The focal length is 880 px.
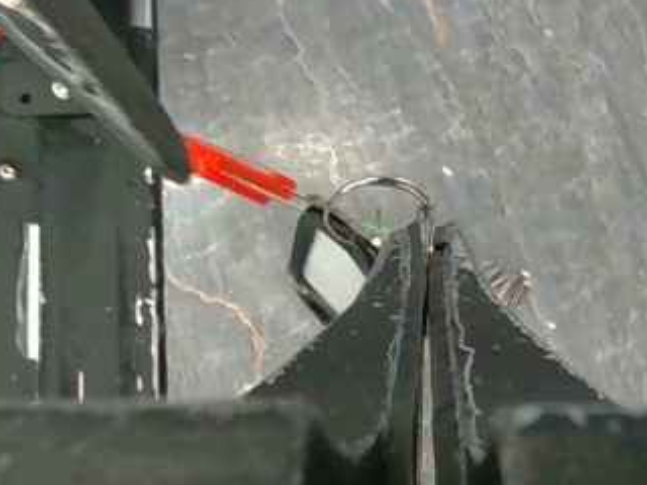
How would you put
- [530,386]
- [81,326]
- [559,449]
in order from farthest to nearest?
[81,326] > [530,386] > [559,449]

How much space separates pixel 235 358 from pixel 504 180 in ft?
0.59

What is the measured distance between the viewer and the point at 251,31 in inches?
19.90

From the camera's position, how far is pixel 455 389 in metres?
0.08

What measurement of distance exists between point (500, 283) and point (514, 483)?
463mm

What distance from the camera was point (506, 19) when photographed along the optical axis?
50.6cm

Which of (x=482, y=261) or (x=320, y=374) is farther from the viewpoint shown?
(x=482, y=261)

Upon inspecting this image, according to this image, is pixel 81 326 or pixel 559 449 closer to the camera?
pixel 559 449

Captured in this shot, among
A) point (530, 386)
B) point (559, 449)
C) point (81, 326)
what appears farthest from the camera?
point (81, 326)

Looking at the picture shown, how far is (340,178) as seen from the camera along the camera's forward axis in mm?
498

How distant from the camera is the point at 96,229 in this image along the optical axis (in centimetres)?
49.1

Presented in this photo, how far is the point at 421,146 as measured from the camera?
1.638 ft

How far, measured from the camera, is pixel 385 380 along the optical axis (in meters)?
0.09

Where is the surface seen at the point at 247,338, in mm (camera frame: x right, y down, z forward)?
(-38, 50, 489)

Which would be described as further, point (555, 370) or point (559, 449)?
point (555, 370)

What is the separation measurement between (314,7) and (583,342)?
24.8 cm

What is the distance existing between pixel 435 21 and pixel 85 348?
10.46 inches

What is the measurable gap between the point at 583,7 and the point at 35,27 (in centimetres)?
43.5

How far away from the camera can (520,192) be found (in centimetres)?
49.6

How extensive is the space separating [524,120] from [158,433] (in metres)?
0.49

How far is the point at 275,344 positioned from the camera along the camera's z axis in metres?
0.49

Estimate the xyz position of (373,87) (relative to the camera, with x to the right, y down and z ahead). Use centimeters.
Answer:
(3.0, -9.0, 50.3)

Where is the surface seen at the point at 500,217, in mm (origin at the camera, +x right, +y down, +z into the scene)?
(103, -15, 495)
